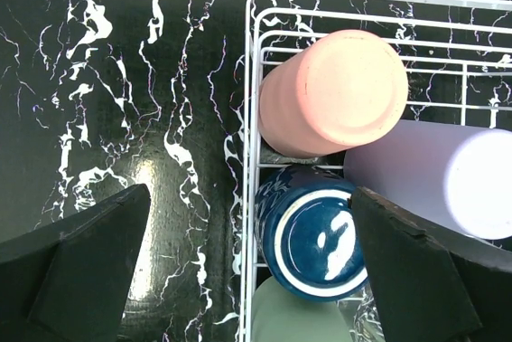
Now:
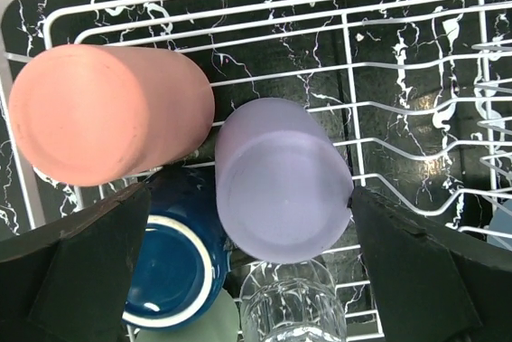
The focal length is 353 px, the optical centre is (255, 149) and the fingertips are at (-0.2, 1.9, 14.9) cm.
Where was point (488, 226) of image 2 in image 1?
out of view
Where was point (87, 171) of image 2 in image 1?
[353, 131]
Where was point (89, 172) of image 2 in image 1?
[355, 132]
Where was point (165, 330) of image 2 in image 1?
[303, 299]
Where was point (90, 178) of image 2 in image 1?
[357, 138]
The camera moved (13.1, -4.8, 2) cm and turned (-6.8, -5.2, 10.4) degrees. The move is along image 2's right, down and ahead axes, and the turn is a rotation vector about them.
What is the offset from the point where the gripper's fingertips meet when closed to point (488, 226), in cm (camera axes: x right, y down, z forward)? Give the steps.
In image 1: out of view, so can't triangulate
Depth ≈ 28.9 cm
Right of the camera ≈ 19.3 cm
Down from the camera ≈ 6.4 cm
Offset = (right, down, depth) − fingertips = (19.3, 6.4, 28.9) − (-0.2, 1.9, 14.9) = (19.5, 4.5, 14.0) cm
Would closing now pinch that exact spot? no
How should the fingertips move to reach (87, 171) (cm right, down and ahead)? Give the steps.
In image 1: (353, 131)
Lens distortion: small
Without the rotation = (353, 131) rotated by (6.8, 5.2, -10.4) degrees = (381, 66)
Parallax in x = 381 − 87 = 294 px
Pixels from centre = 381 − 255 = 126 px
Depth = (focal length × move right − pixels from centre × move ahead) / parallax = (353 × 13.1 − 126 × 2) / 294 = (4624.3 − 252) / 294 = 4372.3 / 294 = 14.9 cm
Right of the camera = (x − centre x) × depth / focal length = (87 − 255) × 14.9 / 353 = -7.1 cm
Down from the camera = (y − centre y) × depth / focal length = (171 − 149) × 14.9 / 353 = 0.9 cm
Offset = (right, down, depth) − fingertips = (-7.1, 0.9, 14.9) − (-0.2, 1.9, 14.9) = (-6.9, -1.0, 0.0) cm
Would closing now pinch that exact spot? no
